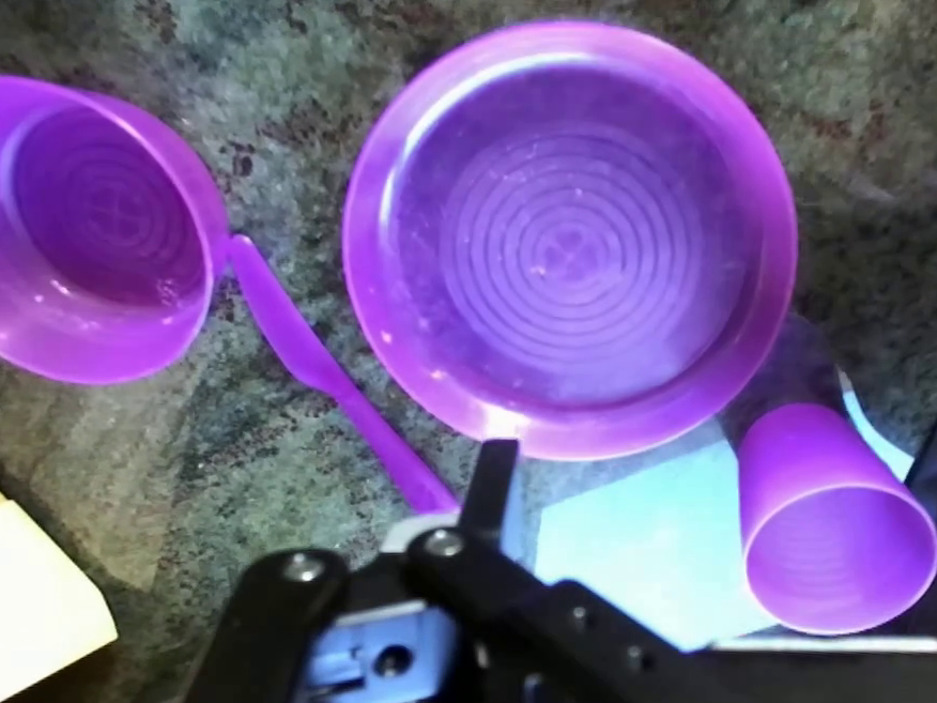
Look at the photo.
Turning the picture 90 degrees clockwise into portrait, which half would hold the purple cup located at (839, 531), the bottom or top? bottom
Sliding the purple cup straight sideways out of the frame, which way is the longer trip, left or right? left
